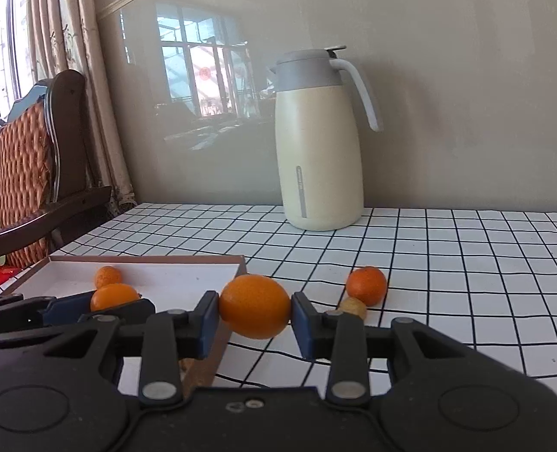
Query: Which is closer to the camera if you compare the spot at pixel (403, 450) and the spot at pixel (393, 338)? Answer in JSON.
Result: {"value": "spot at pixel (403, 450)"}
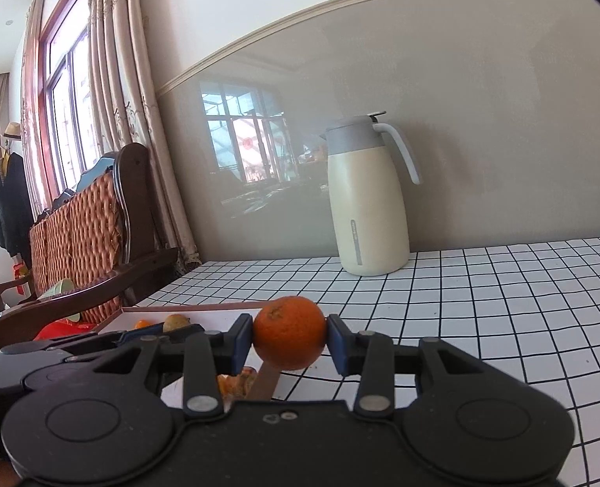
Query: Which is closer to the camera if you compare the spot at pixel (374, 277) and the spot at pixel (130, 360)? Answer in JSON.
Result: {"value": "spot at pixel (130, 360)"}
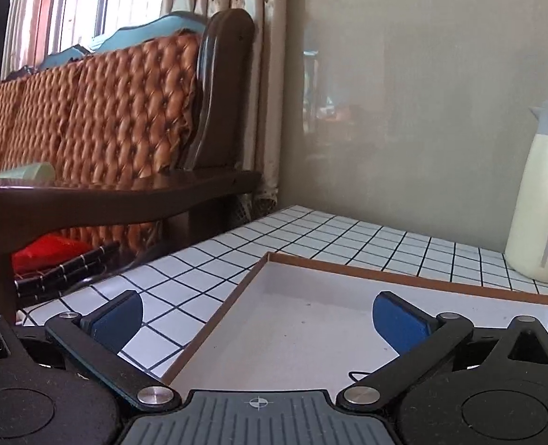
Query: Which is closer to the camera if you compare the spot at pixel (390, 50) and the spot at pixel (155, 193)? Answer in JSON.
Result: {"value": "spot at pixel (155, 193)"}
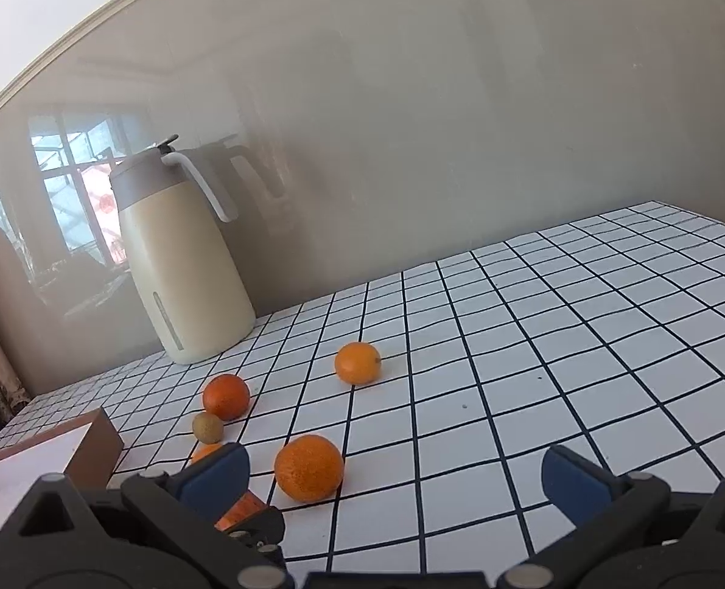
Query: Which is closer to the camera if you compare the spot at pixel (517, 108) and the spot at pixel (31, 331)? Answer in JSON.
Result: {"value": "spot at pixel (517, 108)"}
